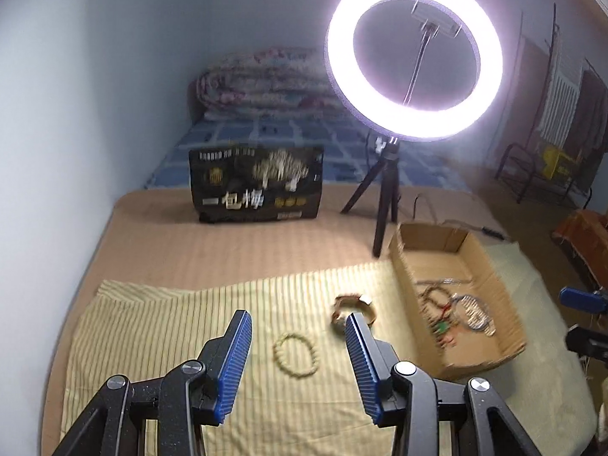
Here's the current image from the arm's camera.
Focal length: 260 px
Order the folded quilt seen at [262, 80] and the black printed bag seen at [256, 184] by distance to the camera: which is closest?

the black printed bag

What's the camera depth reading for the small tripod seen at [385, 196]?

approximately 40.6 centimetres

How far off is the yellow striped cloth seen at [135, 323] from the folded quilt seen at [262, 80]?

approximately 97.8 centimetres

